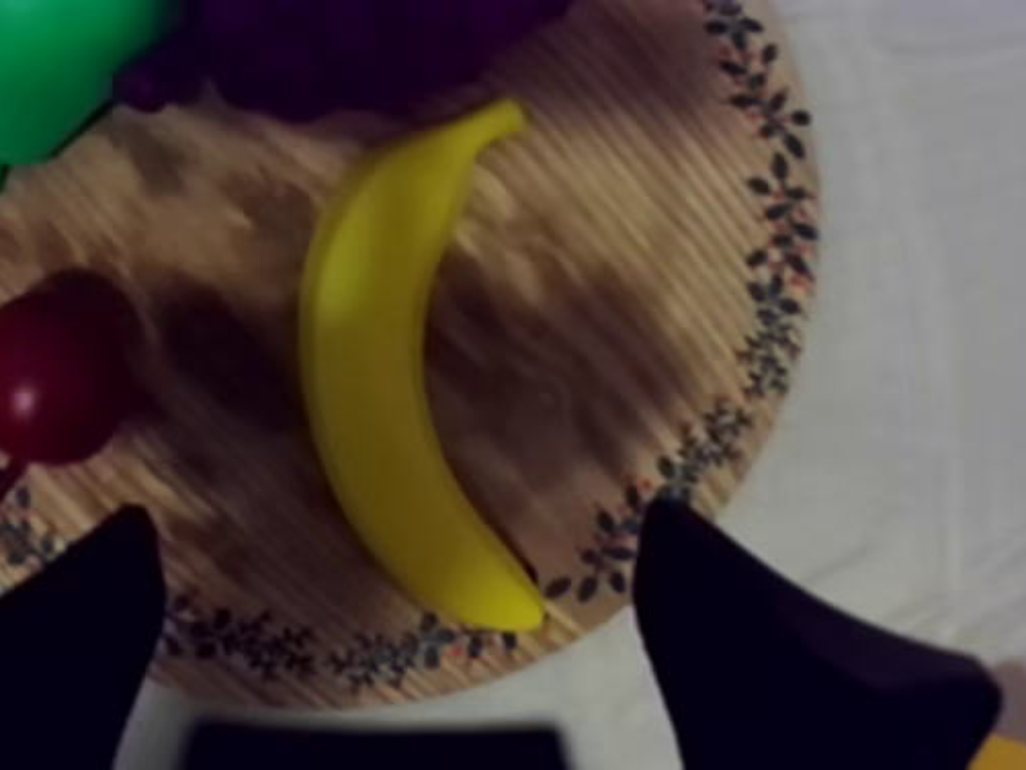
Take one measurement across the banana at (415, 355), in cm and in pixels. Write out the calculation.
True size ≈ 12.4 cm
Edges: (407, 137), (425, 606)
Size in the image = √((425 − 407)² + (606 − 137)²) = 469 px
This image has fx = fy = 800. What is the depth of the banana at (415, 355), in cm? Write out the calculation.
Depth = focal length × true size / size in the image = 800 × 12.4 / 469 = 21.2 cm
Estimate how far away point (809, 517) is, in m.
0.254
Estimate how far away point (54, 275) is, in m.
0.214
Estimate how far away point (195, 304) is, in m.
0.220
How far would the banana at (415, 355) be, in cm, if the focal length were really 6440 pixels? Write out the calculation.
Depth = focal length × true size / size in the image = 6440 × 12.4 / 469 = 170.3 cm
